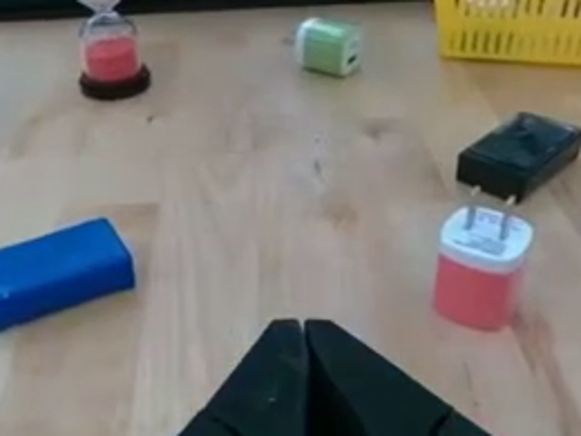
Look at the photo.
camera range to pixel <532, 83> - 18.0 in.
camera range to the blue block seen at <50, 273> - 11.0 in.
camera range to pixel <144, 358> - 10.4 in.
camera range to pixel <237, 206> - 13.6 in.
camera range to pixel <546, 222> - 13.1 in.
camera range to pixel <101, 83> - 17.5 in.
